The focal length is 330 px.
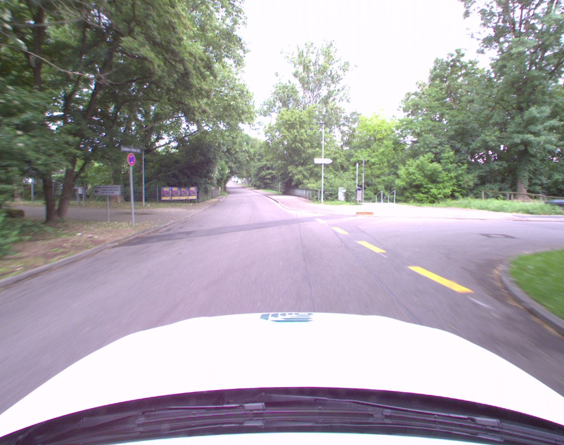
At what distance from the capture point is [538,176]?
27617 mm

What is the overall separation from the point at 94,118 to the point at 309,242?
10630 mm

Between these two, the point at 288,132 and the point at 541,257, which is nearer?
the point at 541,257

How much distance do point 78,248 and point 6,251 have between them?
4.34ft

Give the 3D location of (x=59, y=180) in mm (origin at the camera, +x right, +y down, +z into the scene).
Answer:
(-7729, -1478, 11226)

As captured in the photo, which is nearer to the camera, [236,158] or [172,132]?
[172,132]

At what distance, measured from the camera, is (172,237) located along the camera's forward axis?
32.6ft

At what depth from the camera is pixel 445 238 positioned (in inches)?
375

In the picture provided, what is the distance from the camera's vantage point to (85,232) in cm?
1024

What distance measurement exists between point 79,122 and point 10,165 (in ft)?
17.1

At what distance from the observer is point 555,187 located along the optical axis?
27338mm

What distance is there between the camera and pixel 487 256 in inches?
283

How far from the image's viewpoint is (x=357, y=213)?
17020mm

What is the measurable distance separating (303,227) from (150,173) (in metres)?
19.6

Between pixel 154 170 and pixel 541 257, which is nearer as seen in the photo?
pixel 541 257

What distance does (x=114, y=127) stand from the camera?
41.7 feet

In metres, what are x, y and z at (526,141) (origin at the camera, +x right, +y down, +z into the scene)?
(19.56, -6.48, 25.51)

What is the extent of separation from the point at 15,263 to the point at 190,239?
4.14 meters

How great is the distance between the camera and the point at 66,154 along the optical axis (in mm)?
8966

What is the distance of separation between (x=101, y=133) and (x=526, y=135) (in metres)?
28.4

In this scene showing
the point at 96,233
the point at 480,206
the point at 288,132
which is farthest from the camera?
the point at 288,132

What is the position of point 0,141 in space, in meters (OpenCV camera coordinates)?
(-6.35, -1.81, 7.19)

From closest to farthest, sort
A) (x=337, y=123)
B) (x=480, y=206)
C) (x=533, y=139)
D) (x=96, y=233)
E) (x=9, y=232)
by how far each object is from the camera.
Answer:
(x=9, y=232), (x=96, y=233), (x=480, y=206), (x=533, y=139), (x=337, y=123)
